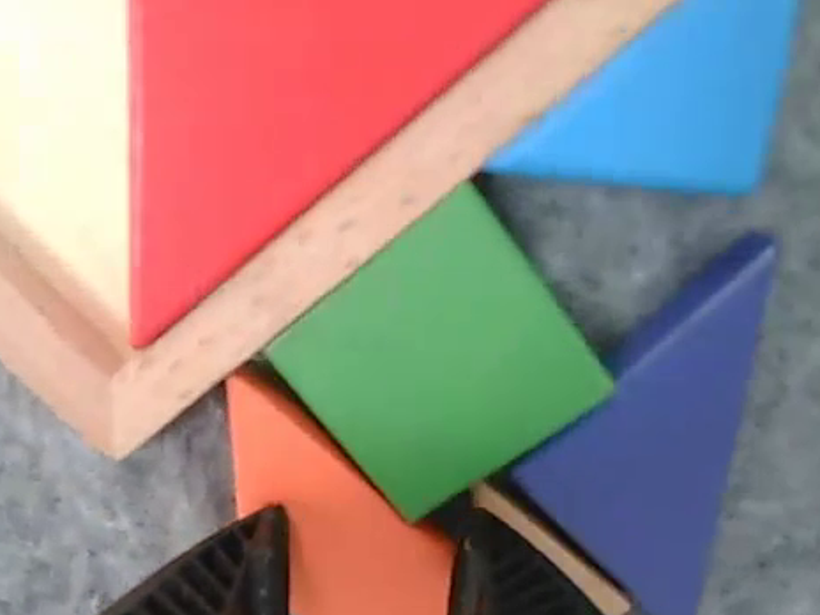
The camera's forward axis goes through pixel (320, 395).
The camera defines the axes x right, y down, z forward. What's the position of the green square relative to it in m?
0.016, -0.006, 0.108
